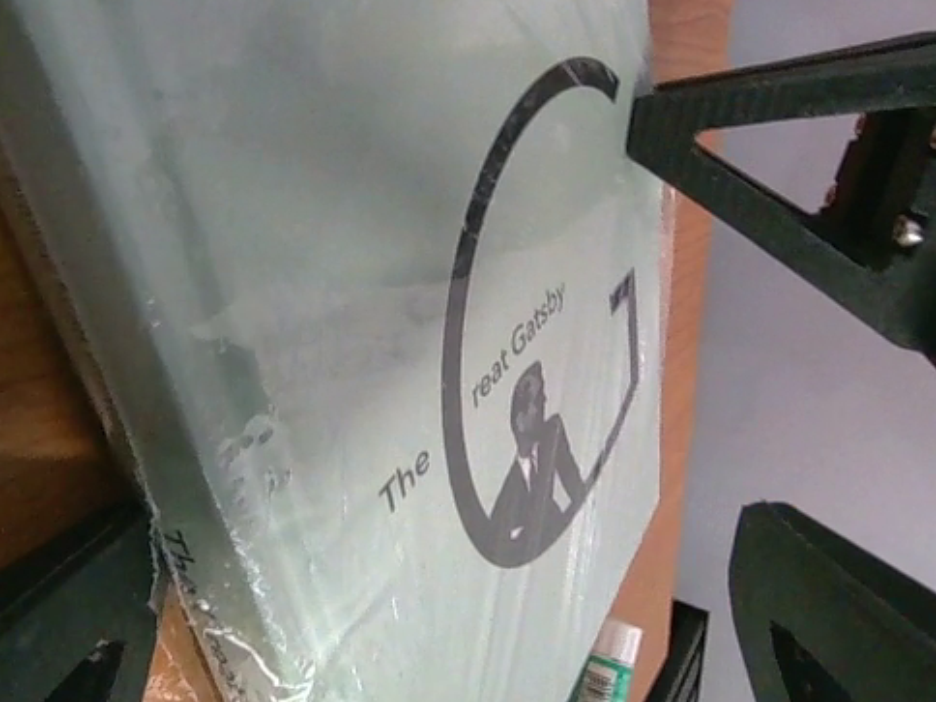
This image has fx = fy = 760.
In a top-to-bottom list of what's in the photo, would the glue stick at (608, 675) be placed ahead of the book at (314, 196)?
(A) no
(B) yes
(A) no

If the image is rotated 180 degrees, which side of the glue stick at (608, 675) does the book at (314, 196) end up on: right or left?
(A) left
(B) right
(B) right

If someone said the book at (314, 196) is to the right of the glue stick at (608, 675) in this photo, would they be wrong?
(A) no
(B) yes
(B) yes

